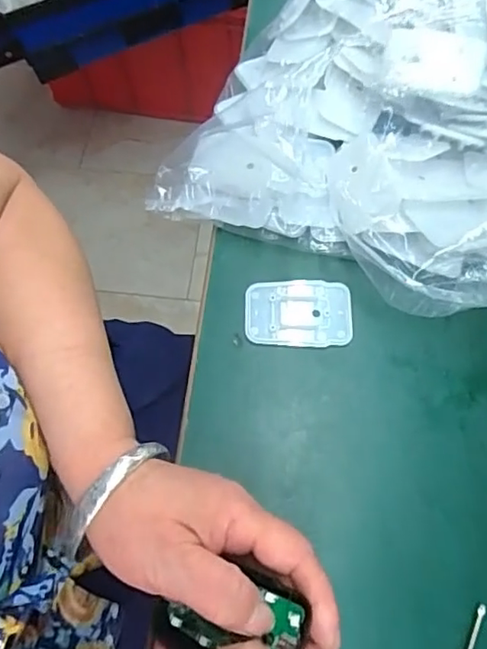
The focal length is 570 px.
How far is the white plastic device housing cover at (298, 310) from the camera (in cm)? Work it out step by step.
Endpoints: (244, 314), (352, 315)
True size ≈ 7.2 cm
Size in the image = sqrt((352 - 244)^2 + (315 - 314)^2) = 108 px
Distance from the camera = focal length * true size / size in the image = 570 * 7.2 / 108 = 38.0 cm
